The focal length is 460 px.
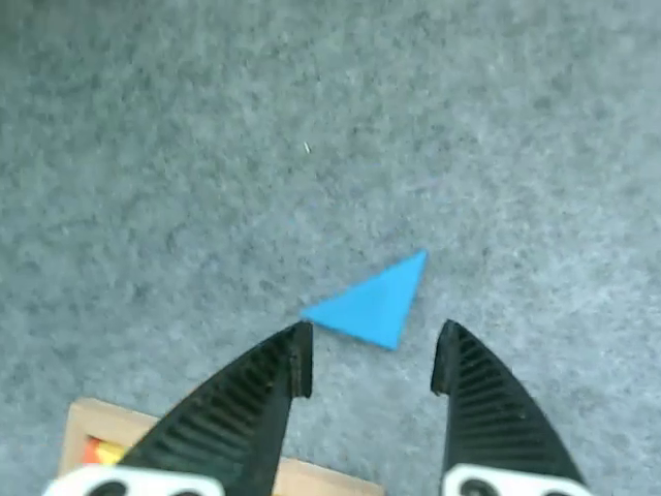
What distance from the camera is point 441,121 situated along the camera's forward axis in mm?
159

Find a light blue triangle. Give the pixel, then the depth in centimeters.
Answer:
(371, 303), 16.1 centimeters

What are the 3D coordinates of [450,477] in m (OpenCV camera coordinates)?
(0.017, 0.036, 0.074)

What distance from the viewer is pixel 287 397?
0.341 ft

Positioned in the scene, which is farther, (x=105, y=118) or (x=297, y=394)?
(x=105, y=118)

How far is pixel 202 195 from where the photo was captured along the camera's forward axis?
0.174m

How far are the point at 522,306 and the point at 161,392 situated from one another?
137mm

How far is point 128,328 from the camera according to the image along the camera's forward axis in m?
0.181

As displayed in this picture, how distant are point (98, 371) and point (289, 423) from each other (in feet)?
0.259

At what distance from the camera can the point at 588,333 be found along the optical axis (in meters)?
0.154

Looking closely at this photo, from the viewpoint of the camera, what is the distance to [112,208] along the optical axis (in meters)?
0.180

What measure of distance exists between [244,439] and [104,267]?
128 millimetres

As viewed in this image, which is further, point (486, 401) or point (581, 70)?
point (581, 70)

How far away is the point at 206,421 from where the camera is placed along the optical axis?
8.3cm

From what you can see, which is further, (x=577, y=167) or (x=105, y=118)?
(x=105, y=118)

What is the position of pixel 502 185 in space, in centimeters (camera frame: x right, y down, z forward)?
(5.4, -2.1, 15.7)

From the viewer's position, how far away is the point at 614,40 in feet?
0.492

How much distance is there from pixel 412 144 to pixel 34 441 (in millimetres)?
192
